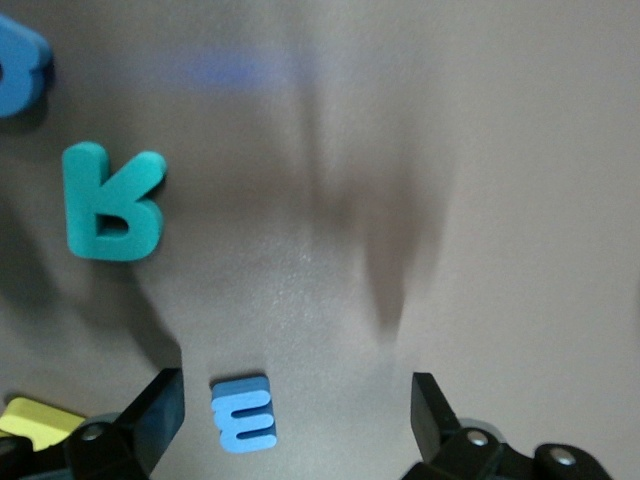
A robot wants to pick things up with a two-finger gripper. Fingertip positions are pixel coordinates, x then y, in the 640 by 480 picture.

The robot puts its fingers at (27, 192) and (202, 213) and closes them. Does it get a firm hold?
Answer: Yes

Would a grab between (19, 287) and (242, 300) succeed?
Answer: No

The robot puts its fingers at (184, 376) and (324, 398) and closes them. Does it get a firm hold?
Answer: No

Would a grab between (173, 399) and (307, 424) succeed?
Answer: Yes

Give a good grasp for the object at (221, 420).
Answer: [[191, 422], [298, 403]]

